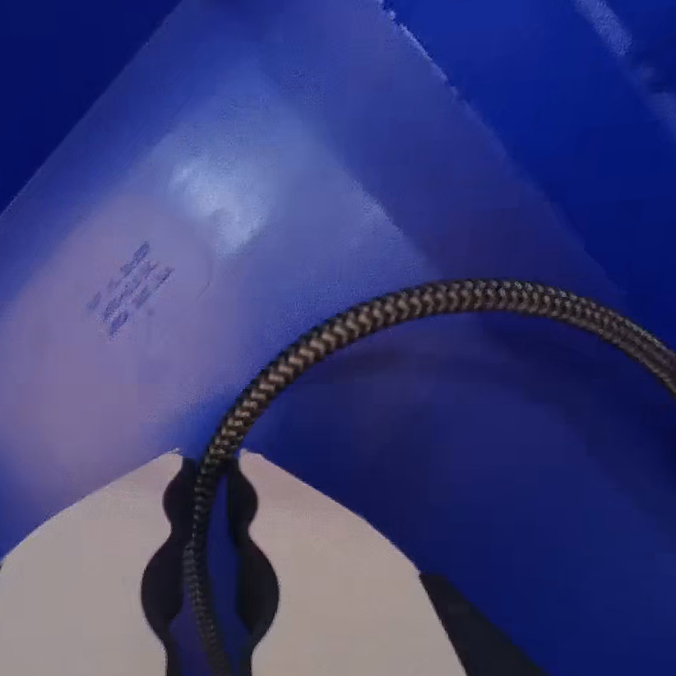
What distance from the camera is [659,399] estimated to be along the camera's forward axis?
19.7 cm

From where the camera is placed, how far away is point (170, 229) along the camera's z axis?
0.18 meters

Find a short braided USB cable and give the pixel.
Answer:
(434, 304)

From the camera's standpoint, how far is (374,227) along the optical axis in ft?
0.62

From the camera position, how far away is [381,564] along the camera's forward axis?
9.4 centimetres

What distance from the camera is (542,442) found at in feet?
0.64

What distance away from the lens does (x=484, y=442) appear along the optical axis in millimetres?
192
